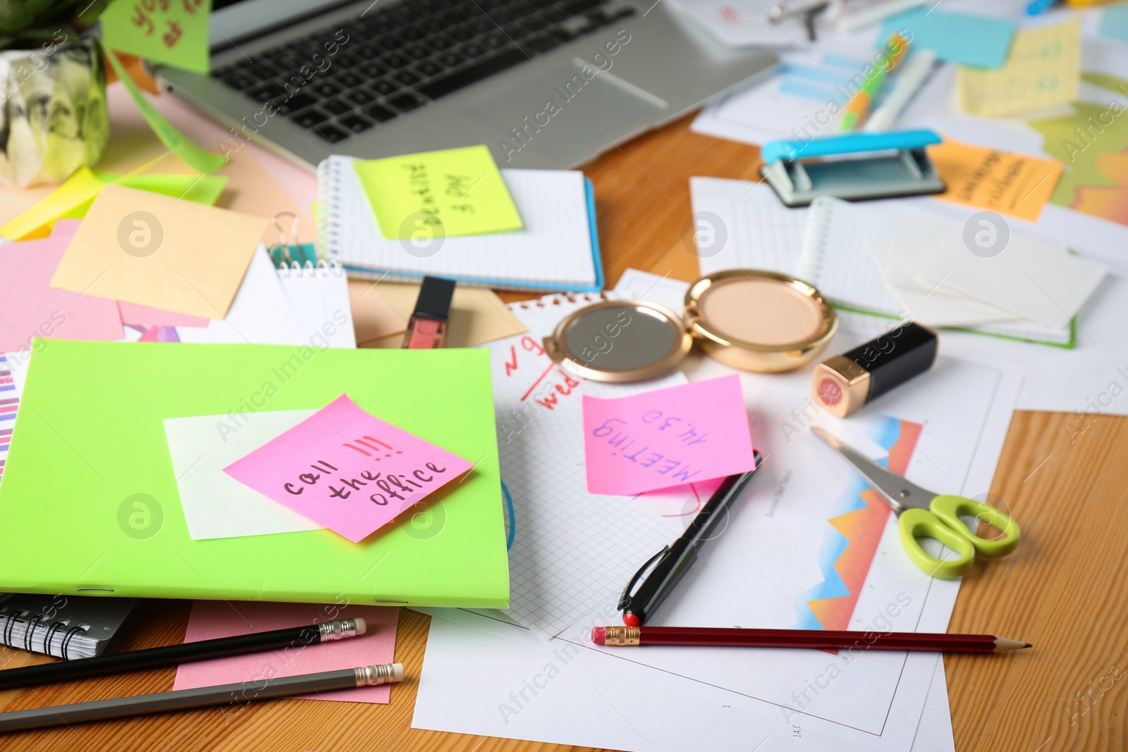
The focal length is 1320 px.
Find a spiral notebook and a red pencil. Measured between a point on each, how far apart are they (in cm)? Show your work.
Spiral notebook: at (471, 256), depth: about 68.6 cm
Red pencil: at (804, 639), depth: about 52.0 cm
Difference across the image: about 22.0 cm
Depth difference = 68.6 - 52.0 = 16.6 cm
Straight-line distance = sqrt(difference across the image^2 + depth difference^2) = sqrt(22.0^2 + 16.6^2) = 27.6 cm
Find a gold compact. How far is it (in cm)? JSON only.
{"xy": [708, 319], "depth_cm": 65.0}
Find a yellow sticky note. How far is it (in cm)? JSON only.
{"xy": [159, 253], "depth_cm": 63.3}
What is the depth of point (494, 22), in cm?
86.6
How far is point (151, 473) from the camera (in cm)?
52.3
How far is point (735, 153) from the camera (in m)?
0.81
